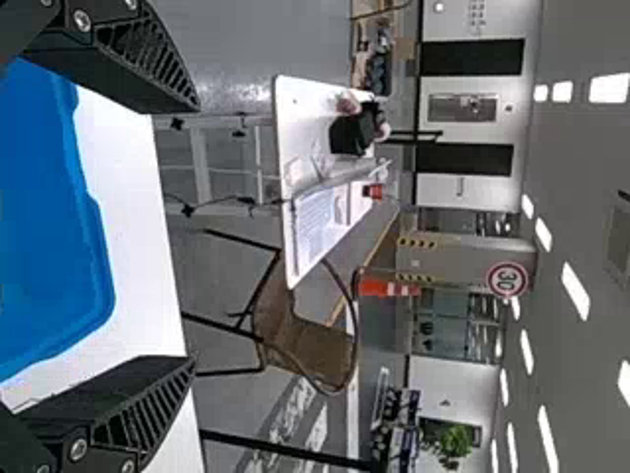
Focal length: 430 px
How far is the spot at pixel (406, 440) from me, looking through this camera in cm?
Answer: about 762 centimeters
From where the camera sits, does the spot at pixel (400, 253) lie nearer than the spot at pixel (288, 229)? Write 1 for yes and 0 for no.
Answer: 0
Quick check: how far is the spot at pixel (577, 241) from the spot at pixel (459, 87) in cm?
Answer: about 489 centimeters
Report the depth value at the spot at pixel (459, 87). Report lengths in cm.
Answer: about 872 centimeters
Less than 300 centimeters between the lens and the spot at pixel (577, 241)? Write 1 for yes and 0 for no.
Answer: 0
